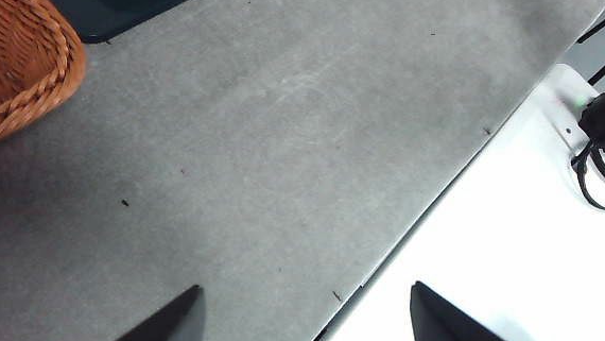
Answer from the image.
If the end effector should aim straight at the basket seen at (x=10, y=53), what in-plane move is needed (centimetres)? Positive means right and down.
(-18.7, -4.0)
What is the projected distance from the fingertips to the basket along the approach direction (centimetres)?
20.5
